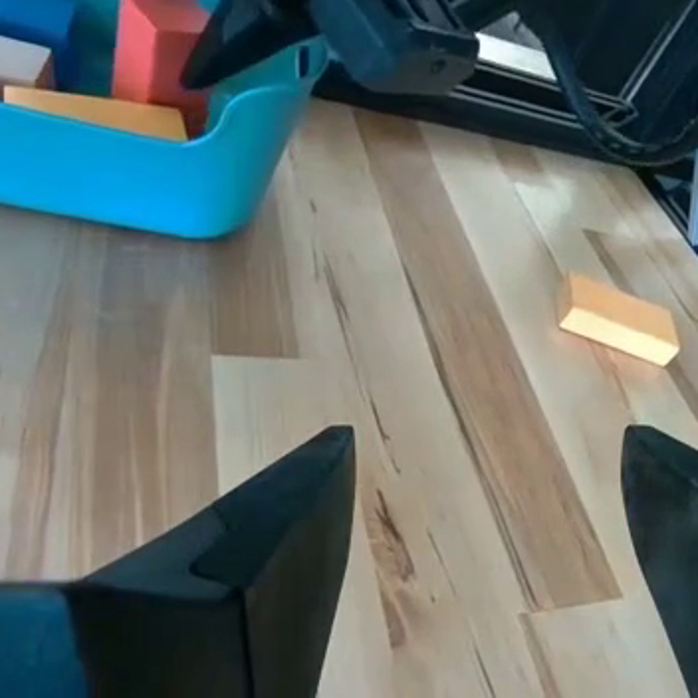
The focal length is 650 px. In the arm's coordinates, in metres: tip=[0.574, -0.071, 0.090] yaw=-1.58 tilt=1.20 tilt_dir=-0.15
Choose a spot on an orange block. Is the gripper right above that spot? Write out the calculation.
Orange block: at (619, 320)
Spot straight below the gripper: (349, 669)
Gap right in the picture ≈ 0.113 m
Gap up in the picture ≈ 0.172 m
Picture right, in the arm's axes = (cos(yaw), sin(yaw)) = (cos(-1.58), sin(-1.58)) = (-0.009, -1.000)
Picture up, in the arm's axes = (-sin(yaw), cos(yaw)) = (1.000, -0.009)
Move = gap right × picture right + gap up × picture up = 0.113 × (-0.009, -1.000) + 0.172 × (1.000, -0.009) = (0.171, -0.115) m
Goal = tip + move = (0.574, -0.071) + (0.171, -0.115) = (0.745, -0.186) m
Distance to move = √(0.171² + (-0.115)²) = 0.206 m
Lined up (within 0.02 m)? 0.206 ≥ 0.02, so no
